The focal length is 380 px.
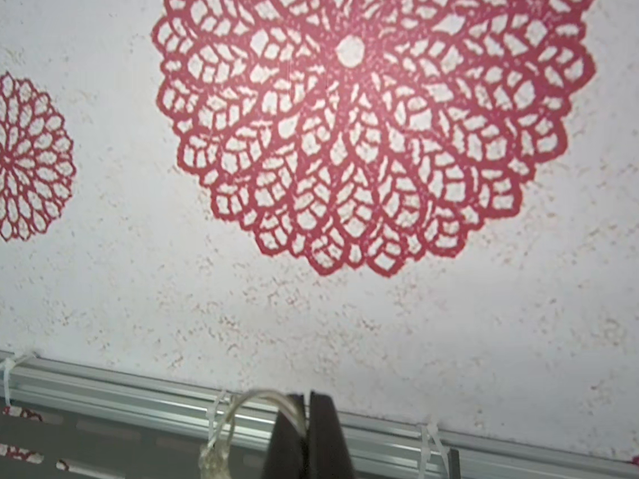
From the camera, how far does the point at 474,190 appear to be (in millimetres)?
330

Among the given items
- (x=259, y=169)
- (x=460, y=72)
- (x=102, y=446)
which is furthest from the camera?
(x=102, y=446)

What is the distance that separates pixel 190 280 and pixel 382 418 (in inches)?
9.07

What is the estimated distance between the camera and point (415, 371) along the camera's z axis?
371 millimetres

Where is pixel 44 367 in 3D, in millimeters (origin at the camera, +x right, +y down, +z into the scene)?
(-304, 130, 419)

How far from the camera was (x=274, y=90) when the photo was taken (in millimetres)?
338

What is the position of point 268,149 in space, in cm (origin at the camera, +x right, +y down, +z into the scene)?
(-4.9, -8.1, 35.0)

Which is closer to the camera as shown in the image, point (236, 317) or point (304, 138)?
point (304, 138)

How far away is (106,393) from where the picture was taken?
15.59 inches

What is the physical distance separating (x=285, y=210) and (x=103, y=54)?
0.235 metres

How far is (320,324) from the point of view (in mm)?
377

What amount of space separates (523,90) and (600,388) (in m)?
0.248

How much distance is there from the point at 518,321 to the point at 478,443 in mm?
109

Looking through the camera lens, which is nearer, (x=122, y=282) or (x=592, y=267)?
(x=592, y=267)

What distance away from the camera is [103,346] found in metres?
0.423

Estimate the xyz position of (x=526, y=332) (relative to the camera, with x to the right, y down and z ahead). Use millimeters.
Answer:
(181, 74, 347)

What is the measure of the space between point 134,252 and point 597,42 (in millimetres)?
455

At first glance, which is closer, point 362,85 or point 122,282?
point 362,85

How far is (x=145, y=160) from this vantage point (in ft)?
1.218

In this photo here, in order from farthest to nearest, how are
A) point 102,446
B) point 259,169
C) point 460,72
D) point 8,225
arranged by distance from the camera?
1. point 8,225
2. point 102,446
3. point 259,169
4. point 460,72

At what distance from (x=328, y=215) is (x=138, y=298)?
223 mm

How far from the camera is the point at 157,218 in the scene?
15.05 inches

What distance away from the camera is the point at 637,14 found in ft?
0.937
